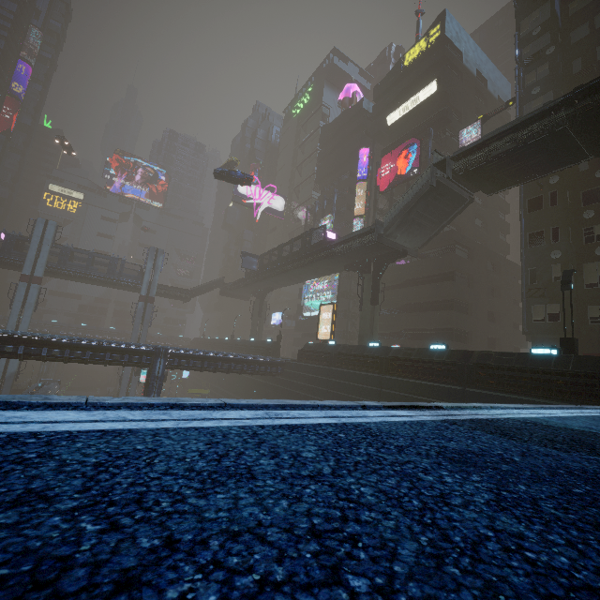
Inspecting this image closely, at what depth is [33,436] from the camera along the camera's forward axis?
1.70 metres

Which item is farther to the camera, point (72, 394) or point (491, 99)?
point (72, 394)

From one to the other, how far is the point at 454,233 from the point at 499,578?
114 ft

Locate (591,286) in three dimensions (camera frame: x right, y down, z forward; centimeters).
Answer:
(2103, -98, 2167)

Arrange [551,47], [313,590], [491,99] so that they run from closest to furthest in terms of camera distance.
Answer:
[313,590] → [551,47] → [491,99]

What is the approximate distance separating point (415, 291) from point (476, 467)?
110 feet

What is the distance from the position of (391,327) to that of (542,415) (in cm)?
3028

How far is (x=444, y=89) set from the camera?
3550 centimetres

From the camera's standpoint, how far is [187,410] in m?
2.94

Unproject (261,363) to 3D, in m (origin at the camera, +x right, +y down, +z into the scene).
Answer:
(-4.06, 6.61, 31.34)

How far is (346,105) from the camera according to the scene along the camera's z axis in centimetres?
5594

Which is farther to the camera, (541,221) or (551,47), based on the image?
(551,47)

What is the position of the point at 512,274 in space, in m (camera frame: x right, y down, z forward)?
(26.90, -3.27, 38.00)

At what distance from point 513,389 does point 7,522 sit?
18590 mm

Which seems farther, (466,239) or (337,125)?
(337,125)

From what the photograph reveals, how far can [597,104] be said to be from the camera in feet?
48.4

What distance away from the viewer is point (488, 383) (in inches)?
635

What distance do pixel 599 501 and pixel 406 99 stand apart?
49.5 meters

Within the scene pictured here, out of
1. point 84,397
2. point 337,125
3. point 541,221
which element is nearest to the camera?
point 84,397

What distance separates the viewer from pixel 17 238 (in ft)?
133

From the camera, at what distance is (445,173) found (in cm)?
2238

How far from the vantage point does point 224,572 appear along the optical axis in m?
0.84

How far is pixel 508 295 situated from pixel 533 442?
1592 inches
